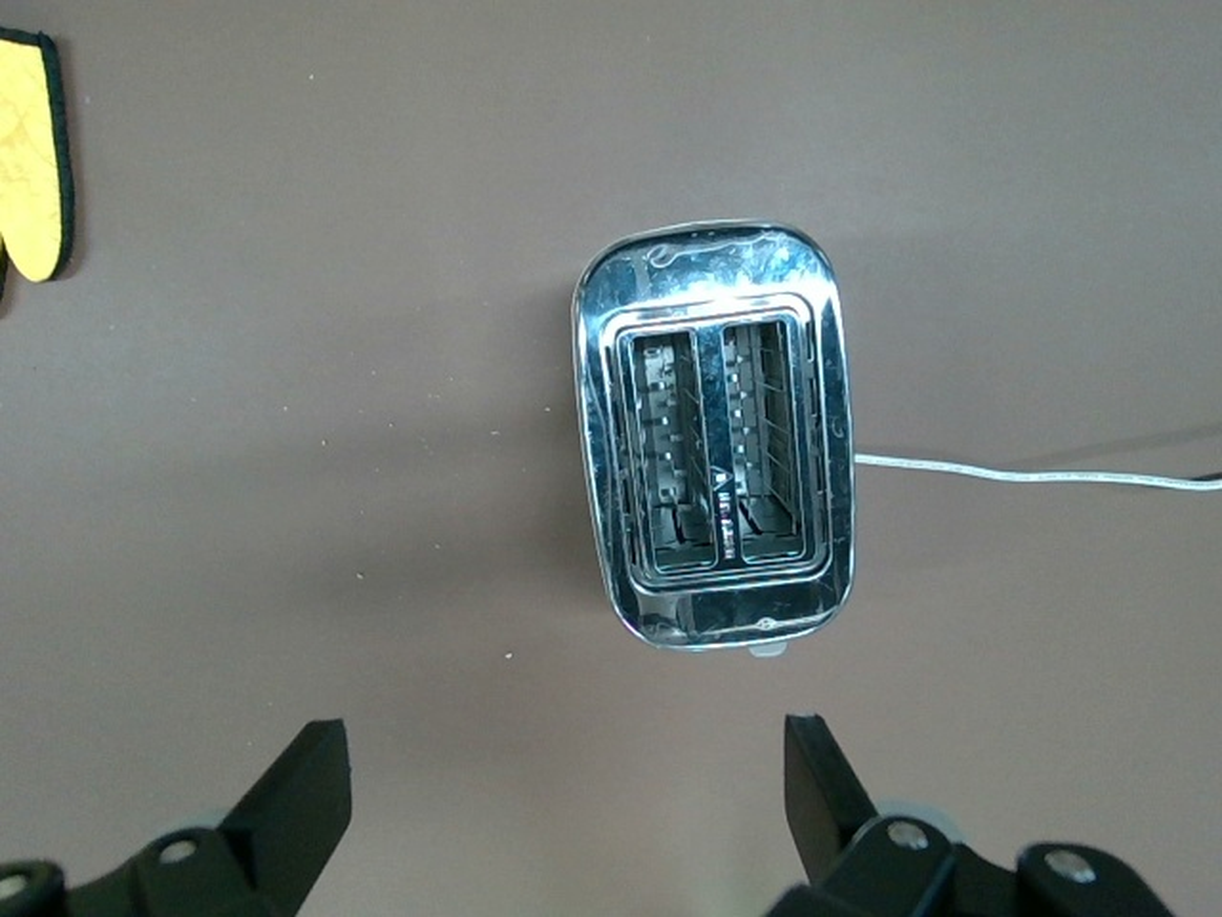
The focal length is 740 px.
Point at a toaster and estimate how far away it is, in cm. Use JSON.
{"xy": [716, 461], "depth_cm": 42.2}
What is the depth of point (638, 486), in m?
0.429
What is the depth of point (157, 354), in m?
0.599
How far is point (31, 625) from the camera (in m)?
0.640
